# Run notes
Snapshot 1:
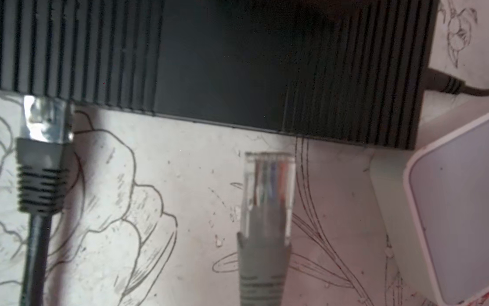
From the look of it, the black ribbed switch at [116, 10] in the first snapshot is 85 mm from the camera.
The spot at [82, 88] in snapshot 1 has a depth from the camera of 85 mm.
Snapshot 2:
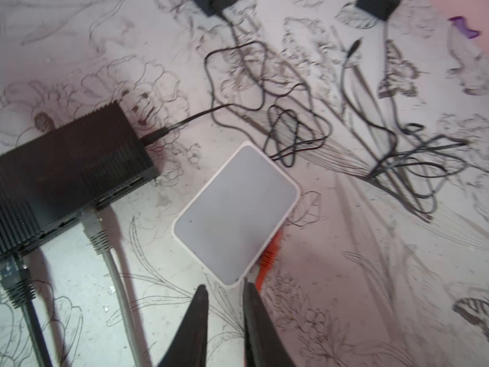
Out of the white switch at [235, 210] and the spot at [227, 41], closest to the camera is the white switch at [235, 210].
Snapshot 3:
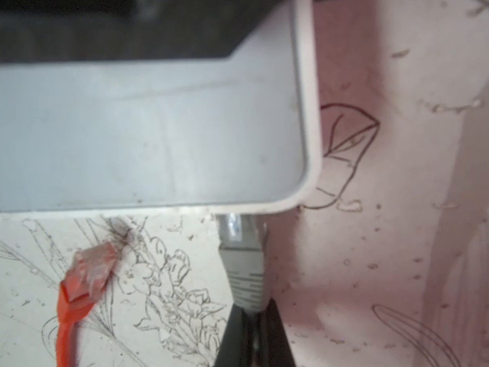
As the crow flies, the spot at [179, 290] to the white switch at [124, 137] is 70 mm.
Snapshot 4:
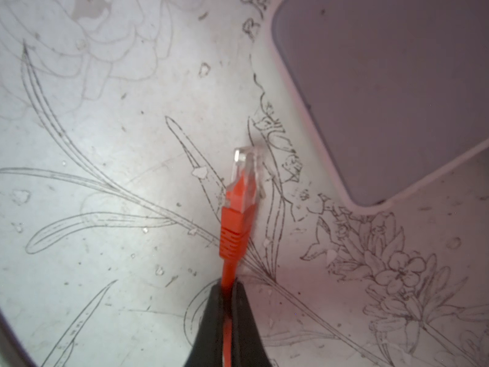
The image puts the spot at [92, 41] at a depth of 69 mm.
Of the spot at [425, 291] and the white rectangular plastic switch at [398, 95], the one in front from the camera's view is the white rectangular plastic switch at [398, 95].
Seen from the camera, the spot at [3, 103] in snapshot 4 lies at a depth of 70 mm.
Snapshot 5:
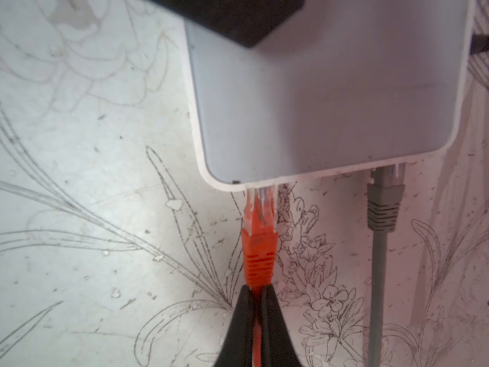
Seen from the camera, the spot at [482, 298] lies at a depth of 153 mm.
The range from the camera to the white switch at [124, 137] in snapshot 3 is 57 mm.
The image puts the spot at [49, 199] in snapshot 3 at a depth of 68 mm.
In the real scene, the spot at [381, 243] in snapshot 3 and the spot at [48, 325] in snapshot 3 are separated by 159 mm, point to point.
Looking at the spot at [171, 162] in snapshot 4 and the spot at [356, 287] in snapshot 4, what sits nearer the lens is the spot at [171, 162] in snapshot 4.
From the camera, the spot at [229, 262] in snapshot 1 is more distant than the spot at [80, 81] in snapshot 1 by 38 mm.
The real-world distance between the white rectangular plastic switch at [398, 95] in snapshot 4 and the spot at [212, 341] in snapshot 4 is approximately 89 mm.
